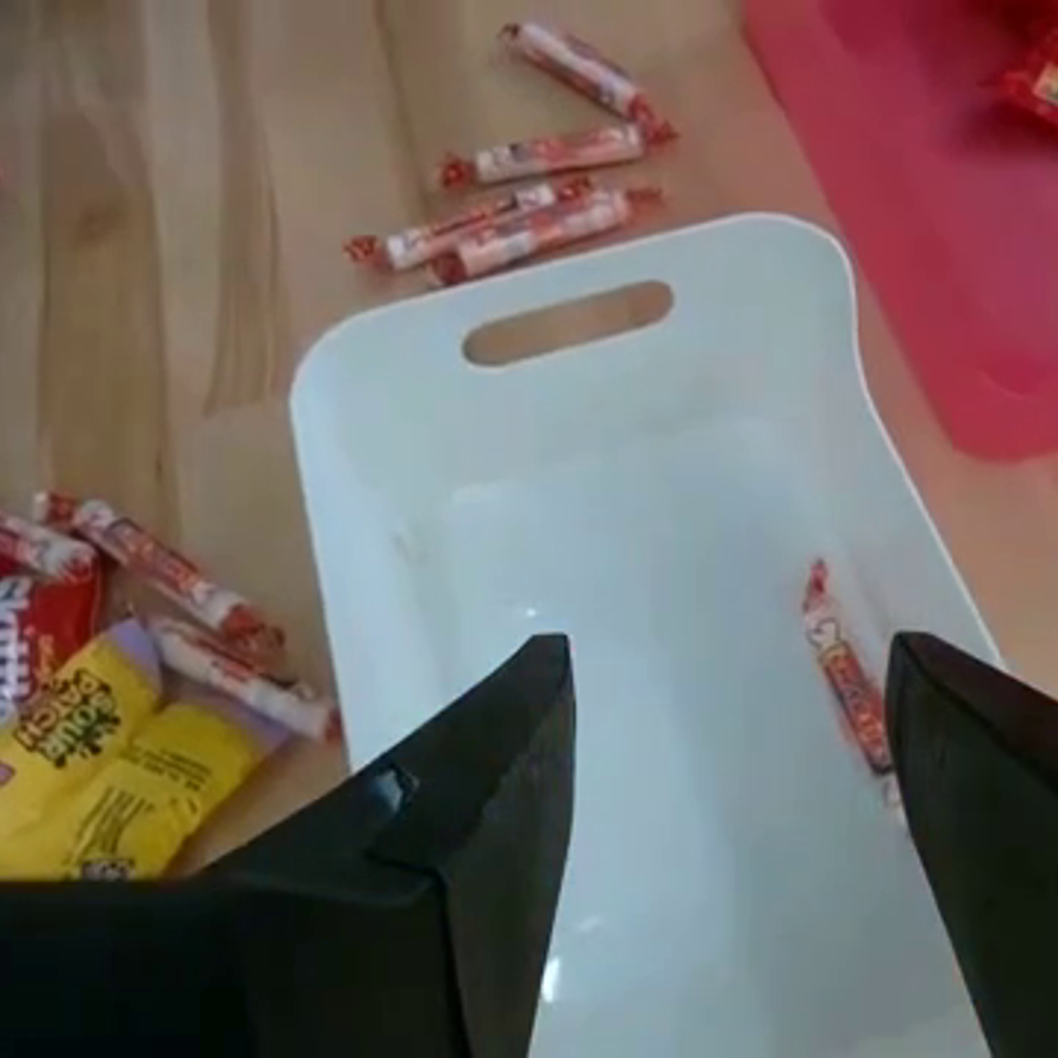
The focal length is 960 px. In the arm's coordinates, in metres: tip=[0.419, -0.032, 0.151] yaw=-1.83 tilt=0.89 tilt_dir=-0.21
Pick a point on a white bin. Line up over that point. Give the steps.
White bin: pixel (409, 442)
Going straight down, the gripper lands at: (741, 903)
Offset right in the image ≈ -0.088 m
Offset up in the image ≈ 0.113 m
Image right, in the arm's axes = (cos(yaw), sin(yaw)) = (cos(-1.83), sin(-1.83)) = (-0.256, -0.967)
Image up, in the arm's axes = (-sin(yaw), cos(yaw)) = (0.967, -0.256)
Move = offset right × image right + offset up × image up = -0.088 × (-0.256, -0.967) + 0.113 × (0.967, -0.256) = (0.132, 0.056) m
New position = tip + move = (0.419, -0.032) + (0.132, 0.056) = (0.551, 0.024) m
Length of the move = √(0.132² + 0.056²) = 0.143 m
Lined up before moving (within 0.02 m)? 0.143 ≥ 0.02, so no
